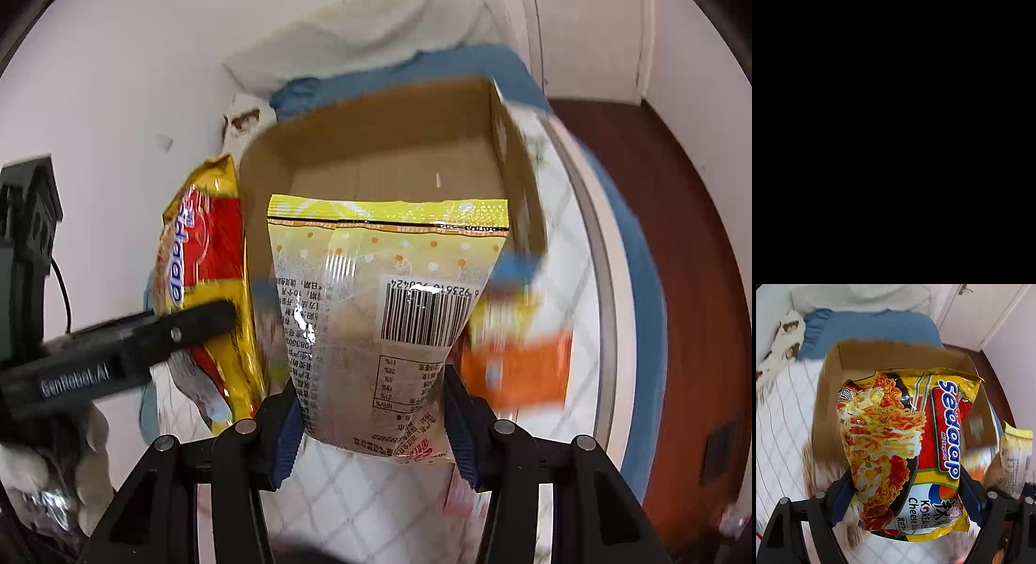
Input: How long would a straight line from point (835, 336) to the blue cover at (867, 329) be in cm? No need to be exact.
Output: about 24cm
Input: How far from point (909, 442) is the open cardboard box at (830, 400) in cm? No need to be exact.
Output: about 21cm
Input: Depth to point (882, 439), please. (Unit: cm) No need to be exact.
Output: about 9cm
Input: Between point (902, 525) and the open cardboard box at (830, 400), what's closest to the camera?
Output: point (902, 525)
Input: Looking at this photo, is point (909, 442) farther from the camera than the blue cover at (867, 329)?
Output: no
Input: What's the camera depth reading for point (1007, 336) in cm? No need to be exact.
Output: about 104cm
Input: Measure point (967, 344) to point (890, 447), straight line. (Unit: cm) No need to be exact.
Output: about 202cm
